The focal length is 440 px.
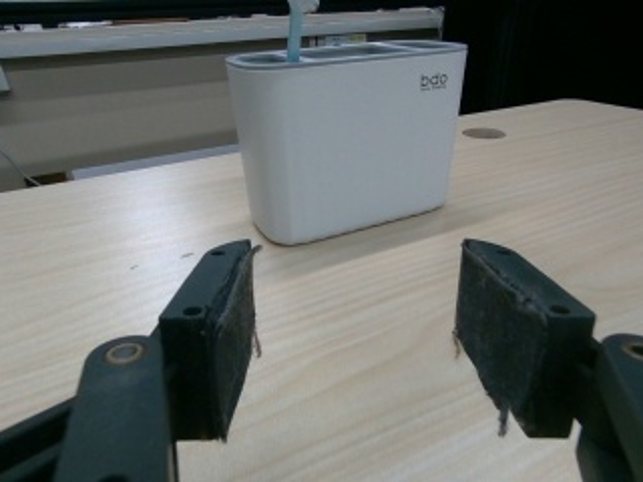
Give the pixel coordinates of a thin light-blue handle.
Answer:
[296,29]

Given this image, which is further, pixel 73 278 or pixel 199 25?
pixel 199 25

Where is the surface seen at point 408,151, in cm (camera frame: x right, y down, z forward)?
(5.8, -5.9, 28.8)

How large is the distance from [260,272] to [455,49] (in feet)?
0.598

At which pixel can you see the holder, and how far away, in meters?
(350,141), 0.265 meters

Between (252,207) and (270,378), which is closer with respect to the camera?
(270,378)

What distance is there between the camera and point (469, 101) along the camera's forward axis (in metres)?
1.436

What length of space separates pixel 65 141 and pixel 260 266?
4.744 feet

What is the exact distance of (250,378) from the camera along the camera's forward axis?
189 millimetres

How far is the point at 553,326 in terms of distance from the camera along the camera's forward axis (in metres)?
0.069

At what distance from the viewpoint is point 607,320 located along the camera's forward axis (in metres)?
0.214

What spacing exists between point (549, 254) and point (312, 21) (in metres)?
1.418

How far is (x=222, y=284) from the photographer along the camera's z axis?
8.2 cm

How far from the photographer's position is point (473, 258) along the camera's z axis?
94 millimetres

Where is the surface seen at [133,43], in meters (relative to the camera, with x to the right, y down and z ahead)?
(-0.579, -0.610, 1.340)

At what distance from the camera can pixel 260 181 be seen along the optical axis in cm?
27.3

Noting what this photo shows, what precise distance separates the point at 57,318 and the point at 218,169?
0.239 meters

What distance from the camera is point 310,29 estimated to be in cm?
147.5

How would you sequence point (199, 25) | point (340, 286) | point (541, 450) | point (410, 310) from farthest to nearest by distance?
point (199, 25) > point (340, 286) > point (410, 310) > point (541, 450)
